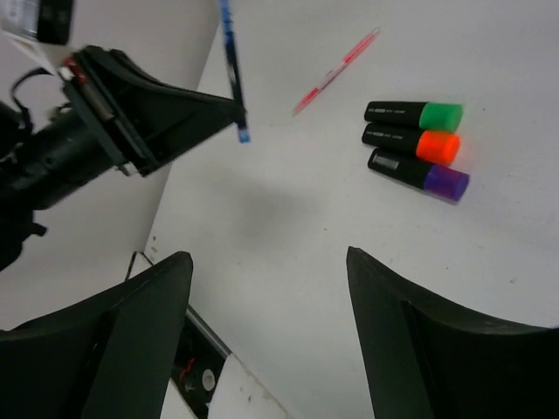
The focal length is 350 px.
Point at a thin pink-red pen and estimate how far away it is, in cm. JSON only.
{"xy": [371, 37], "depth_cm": 41.7}
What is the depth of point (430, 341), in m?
0.07
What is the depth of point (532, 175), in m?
0.27
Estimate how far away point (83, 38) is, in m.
0.62
